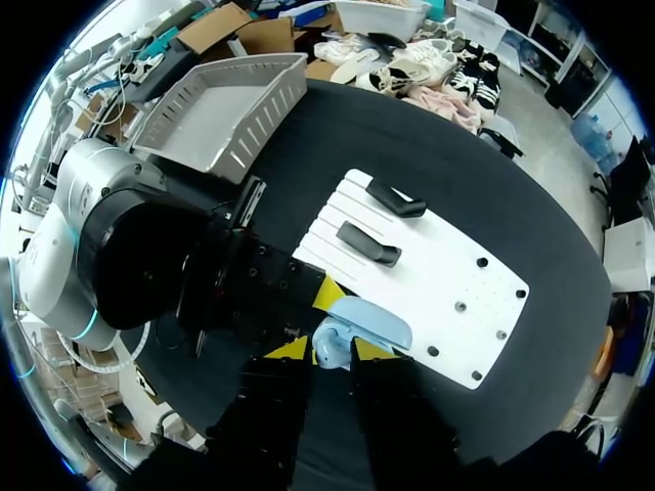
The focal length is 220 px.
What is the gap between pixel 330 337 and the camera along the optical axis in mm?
113

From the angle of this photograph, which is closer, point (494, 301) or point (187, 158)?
point (494, 301)

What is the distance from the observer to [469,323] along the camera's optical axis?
0.213 m

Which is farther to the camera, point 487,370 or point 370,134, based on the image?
point 370,134

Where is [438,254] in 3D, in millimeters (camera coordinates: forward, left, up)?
(230, -124, 3)

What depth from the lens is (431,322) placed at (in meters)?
0.222

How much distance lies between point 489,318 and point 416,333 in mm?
102

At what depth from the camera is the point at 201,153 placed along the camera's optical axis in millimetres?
316

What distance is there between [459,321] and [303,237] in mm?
216

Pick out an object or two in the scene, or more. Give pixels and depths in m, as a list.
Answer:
- lid [374, 320]: 0.100 m

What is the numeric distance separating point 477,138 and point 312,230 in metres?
0.298

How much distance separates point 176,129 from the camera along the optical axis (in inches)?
13.70

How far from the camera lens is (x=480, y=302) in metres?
0.214

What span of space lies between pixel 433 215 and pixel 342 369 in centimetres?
21.7

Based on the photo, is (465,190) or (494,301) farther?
(465,190)

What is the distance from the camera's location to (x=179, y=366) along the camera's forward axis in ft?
0.886

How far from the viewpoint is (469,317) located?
8.43 inches

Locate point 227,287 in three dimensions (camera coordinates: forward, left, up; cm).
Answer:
(12.2, 6.5, -1.9)
